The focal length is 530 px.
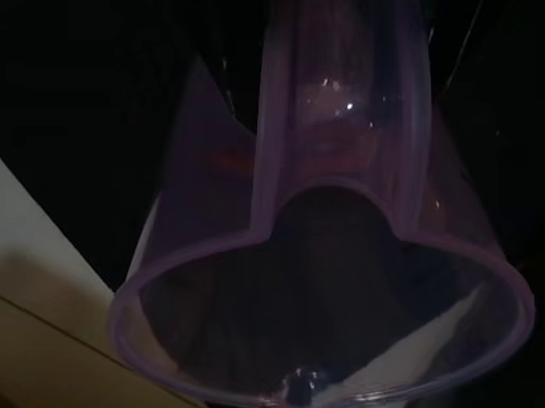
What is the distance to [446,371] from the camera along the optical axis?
0.462 ft

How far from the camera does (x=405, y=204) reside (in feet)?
0.26

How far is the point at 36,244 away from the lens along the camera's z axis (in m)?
0.71

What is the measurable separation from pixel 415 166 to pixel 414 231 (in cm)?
1.0

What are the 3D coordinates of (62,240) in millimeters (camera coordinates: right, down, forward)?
(-284, 50, 711)

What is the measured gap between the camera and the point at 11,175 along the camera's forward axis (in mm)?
696

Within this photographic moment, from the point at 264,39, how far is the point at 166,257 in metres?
0.04

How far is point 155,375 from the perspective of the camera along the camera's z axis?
0.14 metres

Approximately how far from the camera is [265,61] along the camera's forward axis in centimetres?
7.8

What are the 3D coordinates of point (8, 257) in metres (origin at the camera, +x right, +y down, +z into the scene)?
(-0.364, 0.074, 0.720)

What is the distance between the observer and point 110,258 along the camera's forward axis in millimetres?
715

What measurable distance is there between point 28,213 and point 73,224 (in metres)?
0.06

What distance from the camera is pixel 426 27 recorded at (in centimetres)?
7.5

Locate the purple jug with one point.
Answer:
(318,309)

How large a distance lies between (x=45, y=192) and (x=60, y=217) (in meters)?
0.04
